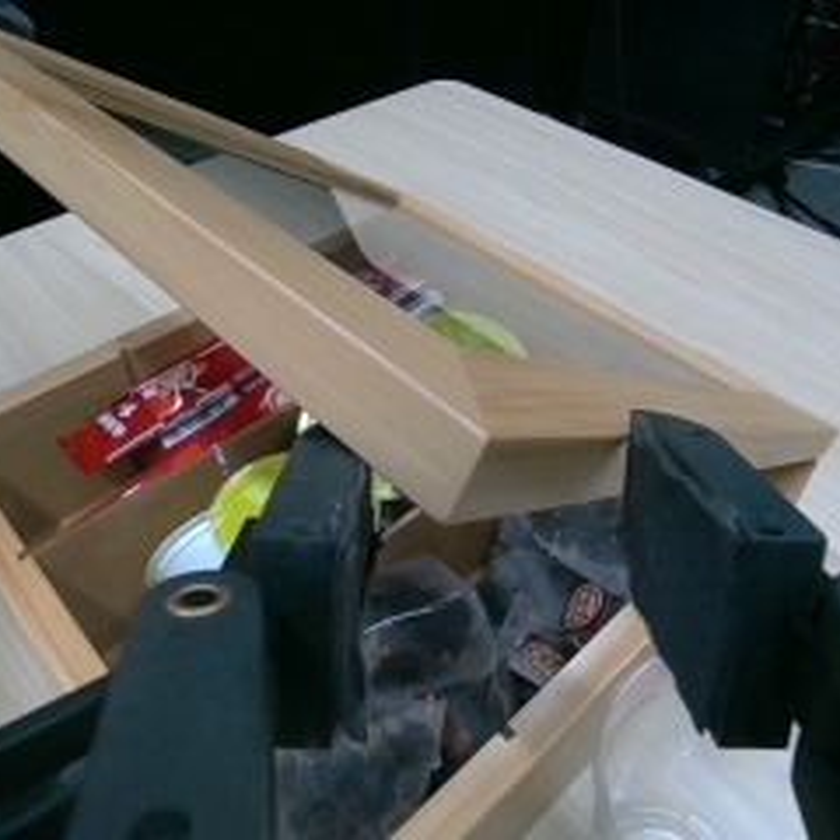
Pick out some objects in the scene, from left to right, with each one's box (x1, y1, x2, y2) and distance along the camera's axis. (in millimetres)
1. red snack packet: [60, 340, 273, 472]; 287 mm
2. clear plastic packet: [276, 700, 444, 840]; 197 mm
3. clear plastic packet: [360, 556, 497, 704]; 231 mm
4. clear plastic packet: [430, 668, 514, 788]; 218 mm
5. clear plastic packet: [476, 546, 626, 644]; 249 mm
6. clear plastic packet: [497, 497, 630, 598]; 248 mm
7. clear plastic packet: [497, 592, 581, 707]; 246 mm

